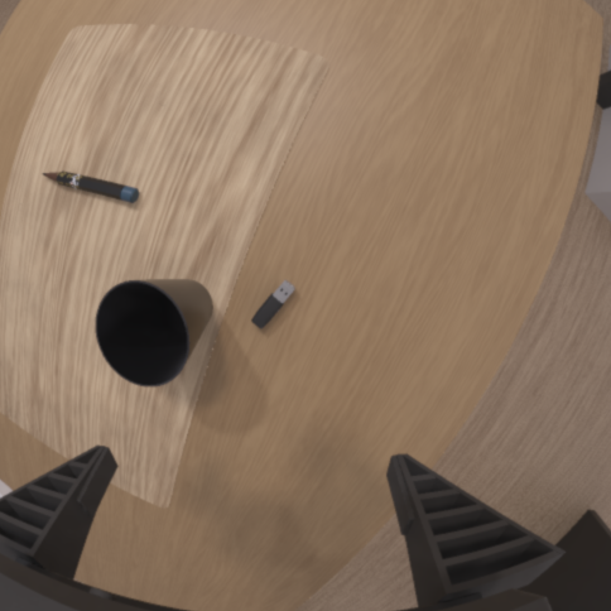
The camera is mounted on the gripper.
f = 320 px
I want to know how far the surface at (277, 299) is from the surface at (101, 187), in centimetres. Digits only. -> 14.3
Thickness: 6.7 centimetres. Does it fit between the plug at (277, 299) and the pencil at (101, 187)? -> Yes.
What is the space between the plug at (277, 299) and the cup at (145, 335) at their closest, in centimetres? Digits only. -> 2.6
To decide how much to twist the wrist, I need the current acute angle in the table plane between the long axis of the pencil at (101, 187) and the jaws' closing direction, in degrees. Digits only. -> 21
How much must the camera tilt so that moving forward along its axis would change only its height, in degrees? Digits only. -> 12
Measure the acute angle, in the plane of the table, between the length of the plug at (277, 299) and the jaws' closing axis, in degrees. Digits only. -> 50
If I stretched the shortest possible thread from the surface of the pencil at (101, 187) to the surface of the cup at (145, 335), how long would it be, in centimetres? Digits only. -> 6.0
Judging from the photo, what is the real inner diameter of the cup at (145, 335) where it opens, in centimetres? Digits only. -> 5.1
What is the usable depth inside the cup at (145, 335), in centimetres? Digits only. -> 6.3
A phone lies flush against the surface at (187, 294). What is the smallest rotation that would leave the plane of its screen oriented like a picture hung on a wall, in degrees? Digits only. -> 7
